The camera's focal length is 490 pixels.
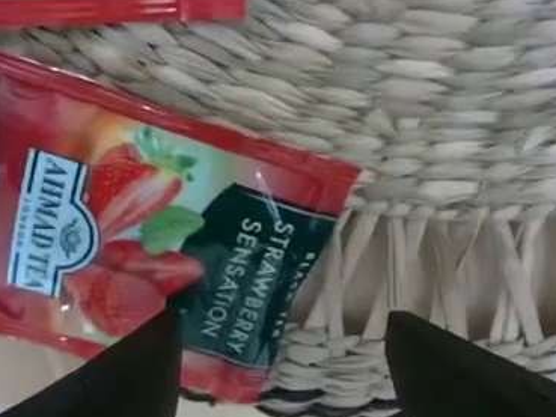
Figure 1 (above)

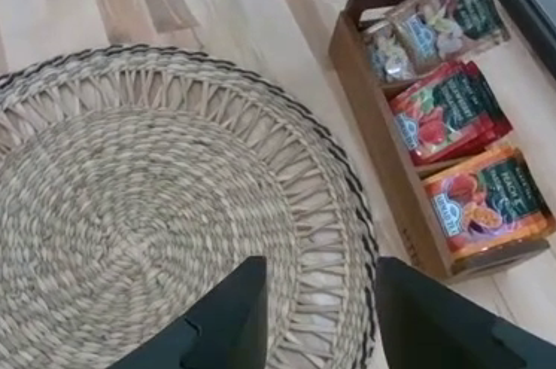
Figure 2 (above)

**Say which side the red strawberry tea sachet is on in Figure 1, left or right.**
left

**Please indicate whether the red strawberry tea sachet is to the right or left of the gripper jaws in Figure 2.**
right

